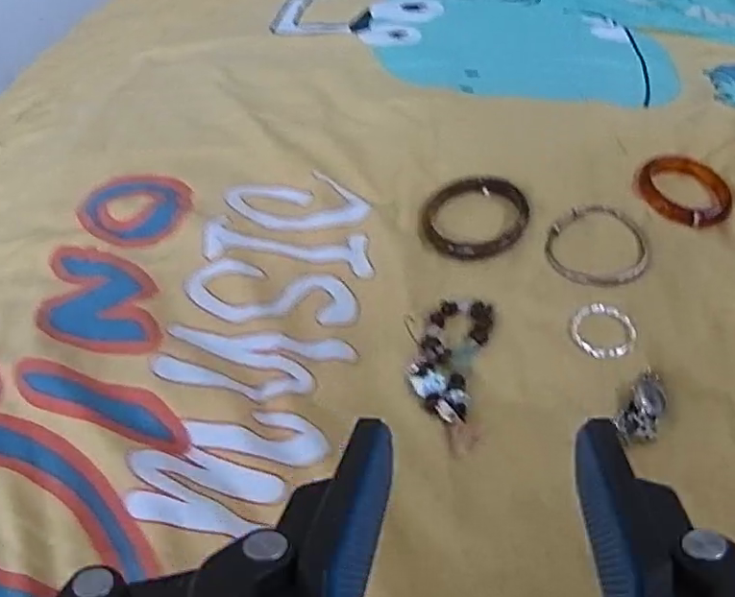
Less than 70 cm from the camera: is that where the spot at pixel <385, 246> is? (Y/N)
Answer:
Y
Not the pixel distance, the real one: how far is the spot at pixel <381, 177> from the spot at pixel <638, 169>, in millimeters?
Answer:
198 mm
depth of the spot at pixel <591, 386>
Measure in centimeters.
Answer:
30.0 cm
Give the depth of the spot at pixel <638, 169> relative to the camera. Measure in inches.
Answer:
16.2 in
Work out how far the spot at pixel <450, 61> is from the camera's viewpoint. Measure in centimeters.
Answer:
55.4 cm
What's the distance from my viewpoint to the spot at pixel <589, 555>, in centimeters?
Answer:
23.3 cm
